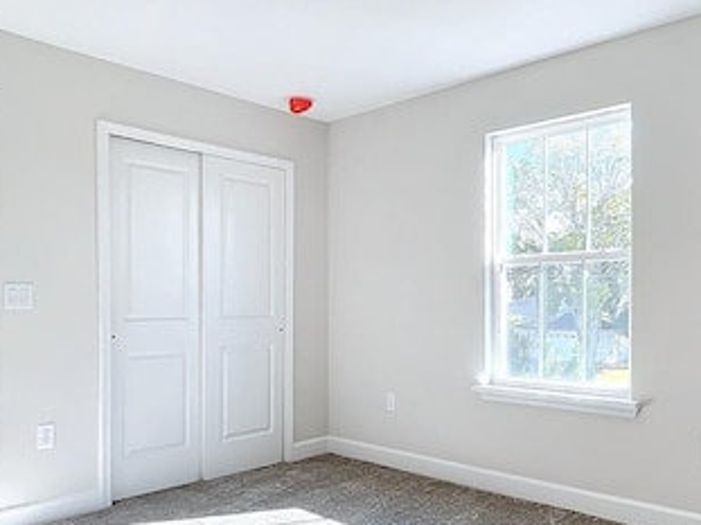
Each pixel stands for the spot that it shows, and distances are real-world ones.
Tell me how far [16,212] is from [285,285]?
1.74 metres

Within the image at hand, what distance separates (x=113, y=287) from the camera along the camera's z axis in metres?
3.94

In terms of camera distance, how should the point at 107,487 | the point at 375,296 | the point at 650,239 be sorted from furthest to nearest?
the point at 375,296 > the point at 107,487 > the point at 650,239

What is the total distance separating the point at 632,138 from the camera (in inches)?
125

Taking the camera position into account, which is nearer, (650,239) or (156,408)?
(650,239)

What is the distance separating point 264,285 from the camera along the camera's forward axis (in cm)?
466

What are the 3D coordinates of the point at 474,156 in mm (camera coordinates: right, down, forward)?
(771, -637, 3982)

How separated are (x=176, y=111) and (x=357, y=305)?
1.71 meters

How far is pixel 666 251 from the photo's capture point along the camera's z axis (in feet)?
9.91

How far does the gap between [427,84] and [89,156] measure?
78.3 inches

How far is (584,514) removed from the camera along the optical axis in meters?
3.24

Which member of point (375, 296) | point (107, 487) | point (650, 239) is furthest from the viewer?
point (375, 296)

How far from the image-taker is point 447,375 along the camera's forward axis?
13.3ft

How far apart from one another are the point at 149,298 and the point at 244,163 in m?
1.12

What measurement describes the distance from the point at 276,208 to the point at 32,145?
5.11ft

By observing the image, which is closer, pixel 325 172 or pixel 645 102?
pixel 645 102

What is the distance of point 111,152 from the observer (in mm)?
3994

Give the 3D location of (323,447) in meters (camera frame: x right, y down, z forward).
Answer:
(-0.18, 1.38, 4.83)

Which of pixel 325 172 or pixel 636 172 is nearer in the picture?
pixel 636 172

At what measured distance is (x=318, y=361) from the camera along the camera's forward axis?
16.1 ft

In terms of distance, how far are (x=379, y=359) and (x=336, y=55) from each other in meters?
2.00

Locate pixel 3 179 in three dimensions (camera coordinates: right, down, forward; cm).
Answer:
(-169, -40, 355)

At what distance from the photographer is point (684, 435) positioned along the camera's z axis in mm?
2890
